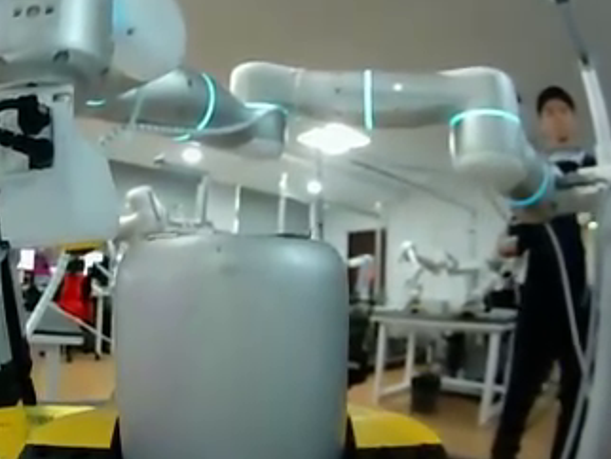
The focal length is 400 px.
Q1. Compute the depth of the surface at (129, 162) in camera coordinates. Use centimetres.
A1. 447.0

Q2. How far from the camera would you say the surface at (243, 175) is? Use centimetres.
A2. 488.5

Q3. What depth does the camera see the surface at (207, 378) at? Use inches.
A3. 2.6

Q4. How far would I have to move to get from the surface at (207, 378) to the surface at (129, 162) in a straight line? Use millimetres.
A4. 4942

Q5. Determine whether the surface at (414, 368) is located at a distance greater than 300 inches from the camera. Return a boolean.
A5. False

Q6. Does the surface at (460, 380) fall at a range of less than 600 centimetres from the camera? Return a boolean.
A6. True

